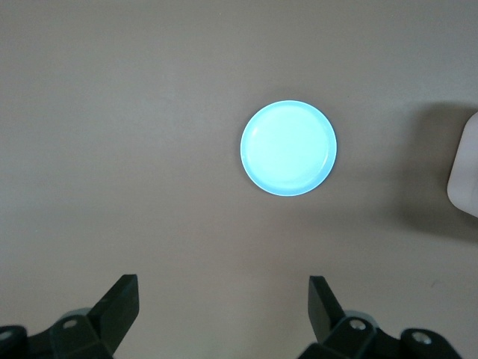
how far sideways is the light blue plate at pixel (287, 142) from the tool tip
102 mm right
Is the light blue plate still farther away than 600 mm along the line the tool tip is pointing?
no
Does pointing the jaws straight at the light blue plate require an upward or a downward shift in the gripper camera image?
up
